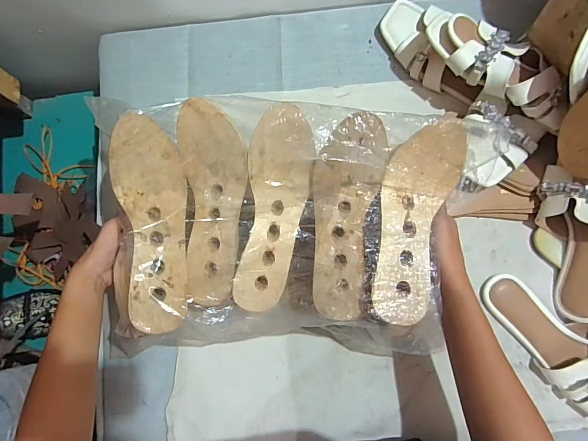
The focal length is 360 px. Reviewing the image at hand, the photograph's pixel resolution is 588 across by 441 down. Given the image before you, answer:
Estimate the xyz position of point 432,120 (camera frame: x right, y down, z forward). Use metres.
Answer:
(0.149, -0.108, 0.391)

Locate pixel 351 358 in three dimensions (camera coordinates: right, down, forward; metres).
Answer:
(0.077, 0.184, 0.479)

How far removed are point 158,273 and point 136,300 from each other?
1.37 inches

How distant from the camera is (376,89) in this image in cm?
54.2

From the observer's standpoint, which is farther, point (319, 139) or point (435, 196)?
point (435, 196)

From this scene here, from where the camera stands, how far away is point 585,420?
0.47 meters

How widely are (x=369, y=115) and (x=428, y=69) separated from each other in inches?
8.40

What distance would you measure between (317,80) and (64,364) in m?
0.49

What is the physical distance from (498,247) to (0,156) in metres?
0.89

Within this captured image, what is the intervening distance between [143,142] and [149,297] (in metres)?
0.17

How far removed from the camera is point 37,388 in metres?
0.33

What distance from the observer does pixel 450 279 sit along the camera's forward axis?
390 millimetres

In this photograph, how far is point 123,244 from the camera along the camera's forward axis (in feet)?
1.41

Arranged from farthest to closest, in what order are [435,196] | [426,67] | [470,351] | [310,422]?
[426,67]
[310,422]
[435,196]
[470,351]

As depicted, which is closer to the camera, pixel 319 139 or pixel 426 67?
pixel 319 139

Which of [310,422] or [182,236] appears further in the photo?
[310,422]

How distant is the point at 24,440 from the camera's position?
307mm

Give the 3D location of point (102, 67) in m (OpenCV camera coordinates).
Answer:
(-0.303, -0.240, 0.552)

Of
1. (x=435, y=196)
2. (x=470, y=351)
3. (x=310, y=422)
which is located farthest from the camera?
(x=310, y=422)

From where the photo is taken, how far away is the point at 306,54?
55.0 centimetres

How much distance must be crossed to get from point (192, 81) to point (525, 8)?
53.1 centimetres

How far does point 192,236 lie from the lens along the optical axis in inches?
16.17

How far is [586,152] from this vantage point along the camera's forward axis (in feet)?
1.44
